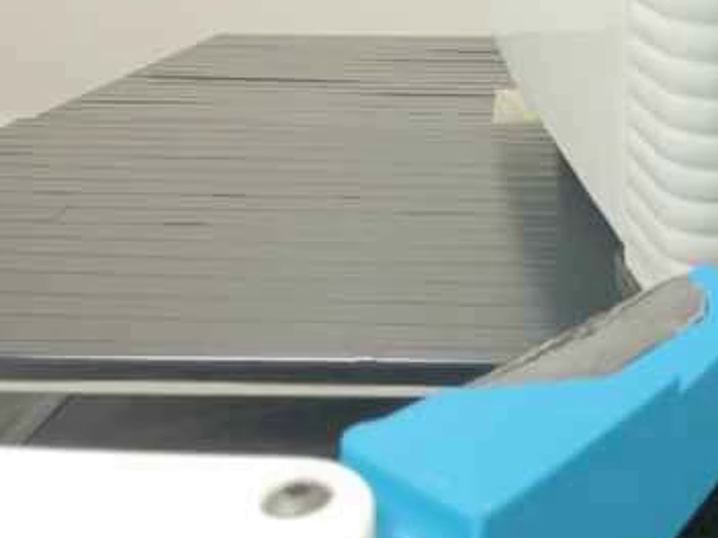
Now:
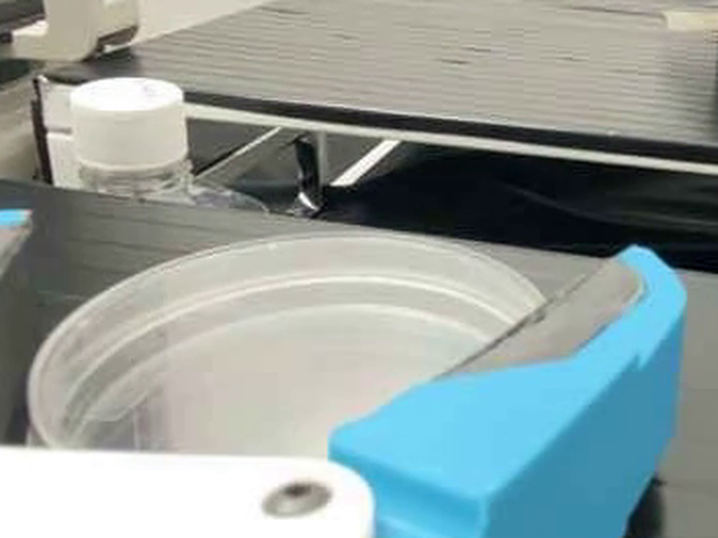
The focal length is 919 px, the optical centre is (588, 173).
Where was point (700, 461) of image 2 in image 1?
out of view
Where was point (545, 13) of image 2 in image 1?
[347, 109]
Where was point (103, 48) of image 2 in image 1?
out of view
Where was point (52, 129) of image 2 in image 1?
out of view
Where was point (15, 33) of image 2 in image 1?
out of view
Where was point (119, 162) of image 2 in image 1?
out of view
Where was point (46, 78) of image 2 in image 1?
out of view
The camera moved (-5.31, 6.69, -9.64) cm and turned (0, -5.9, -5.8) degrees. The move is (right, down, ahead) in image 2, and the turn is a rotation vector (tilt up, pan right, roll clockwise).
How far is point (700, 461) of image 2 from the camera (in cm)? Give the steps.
In image 1: out of view, so can't triangulate
Estimated depth ≈ 17.7 cm
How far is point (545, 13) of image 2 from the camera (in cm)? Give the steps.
In image 1: (347, 109)
Lens distortion: small
Without the rotation = (347, 109) rotated by (0, 5.9, 5.8) degrees = (453, 92)
Shift in x = 453 - 545 = -92 px
Pixels from centre = 453 - 588 = -135 px
Depth = (focal length · move right - pixels from centre · move ahead) / shift = (919 · (-5.31) - (-135) · (-9.64)) / (-92) = (-4879.89 - 1301.4) / (-92) = -6181.29 / (-92) = 67.2 cm
